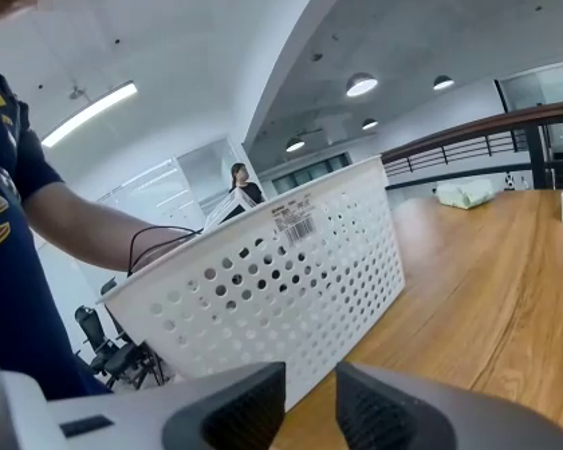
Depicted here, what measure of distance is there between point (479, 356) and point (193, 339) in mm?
272

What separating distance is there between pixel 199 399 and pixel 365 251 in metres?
0.218

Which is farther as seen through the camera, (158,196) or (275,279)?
(158,196)

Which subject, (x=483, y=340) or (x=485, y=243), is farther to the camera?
(x=485, y=243)

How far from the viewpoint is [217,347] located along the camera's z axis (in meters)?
0.144

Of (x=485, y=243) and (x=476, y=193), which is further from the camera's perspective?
(x=476, y=193)

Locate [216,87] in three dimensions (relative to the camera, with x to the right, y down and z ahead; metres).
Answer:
(-1.109, -2.298, 3.129)

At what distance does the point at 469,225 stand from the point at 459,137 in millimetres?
706

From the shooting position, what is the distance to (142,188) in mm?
2906

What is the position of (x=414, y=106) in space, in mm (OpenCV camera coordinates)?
(3607, -3549, 4750)

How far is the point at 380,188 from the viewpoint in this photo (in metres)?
0.243

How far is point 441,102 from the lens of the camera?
162.29 inches

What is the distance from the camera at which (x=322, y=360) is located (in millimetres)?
190

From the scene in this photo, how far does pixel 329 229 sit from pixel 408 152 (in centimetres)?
117.0

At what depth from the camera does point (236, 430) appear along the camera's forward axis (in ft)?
0.185

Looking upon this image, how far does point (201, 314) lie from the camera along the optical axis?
14.1cm

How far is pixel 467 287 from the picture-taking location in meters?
0.209

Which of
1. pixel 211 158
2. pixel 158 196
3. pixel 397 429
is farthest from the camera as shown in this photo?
pixel 211 158

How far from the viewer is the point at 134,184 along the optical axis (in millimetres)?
2871

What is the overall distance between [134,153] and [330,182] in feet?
12.077

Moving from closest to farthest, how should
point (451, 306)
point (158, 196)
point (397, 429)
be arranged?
point (397, 429) → point (451, 306) → point (158, 196)

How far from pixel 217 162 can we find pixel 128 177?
5.223 ft

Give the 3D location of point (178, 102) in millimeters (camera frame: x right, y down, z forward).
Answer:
(-1644, -1978, 2960)
